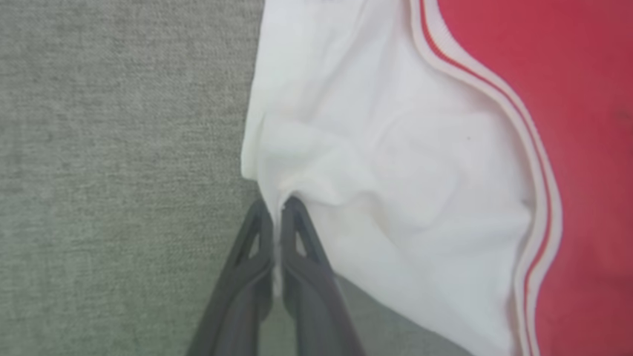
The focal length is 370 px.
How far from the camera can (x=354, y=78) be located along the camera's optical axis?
126 millimetres

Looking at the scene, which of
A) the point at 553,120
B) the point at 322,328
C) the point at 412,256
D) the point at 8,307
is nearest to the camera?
the point at 322,328

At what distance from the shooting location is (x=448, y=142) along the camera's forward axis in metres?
0.13

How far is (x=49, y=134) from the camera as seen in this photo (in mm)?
101

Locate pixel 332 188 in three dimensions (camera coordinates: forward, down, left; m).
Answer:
(0.119, 0.003, -0.005)

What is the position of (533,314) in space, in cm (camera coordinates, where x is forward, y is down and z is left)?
(13.8, 5.1, -8.1)

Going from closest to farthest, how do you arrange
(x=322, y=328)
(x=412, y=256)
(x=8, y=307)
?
(x=322, y=328)
(x=8, y=307)
(x=412, y=256)

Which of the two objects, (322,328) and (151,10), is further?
(151,10)

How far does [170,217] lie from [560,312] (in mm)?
151

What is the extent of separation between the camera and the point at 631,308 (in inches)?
5.98

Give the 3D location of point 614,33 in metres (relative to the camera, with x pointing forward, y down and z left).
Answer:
(0.167, -0.065, -0.134)

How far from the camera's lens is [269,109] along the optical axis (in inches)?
4.72

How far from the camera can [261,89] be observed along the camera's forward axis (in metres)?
0.12

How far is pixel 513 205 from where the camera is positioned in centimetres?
13.8

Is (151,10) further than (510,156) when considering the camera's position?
No

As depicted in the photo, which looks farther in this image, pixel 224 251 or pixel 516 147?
pixel 516 147

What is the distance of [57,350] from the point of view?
9.9 centimetres

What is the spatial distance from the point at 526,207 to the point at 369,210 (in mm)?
63

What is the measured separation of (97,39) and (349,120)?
8.4 centimetres

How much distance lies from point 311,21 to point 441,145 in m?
0.06

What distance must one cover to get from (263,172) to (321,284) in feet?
0.16

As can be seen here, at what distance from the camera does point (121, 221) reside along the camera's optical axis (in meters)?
0.10
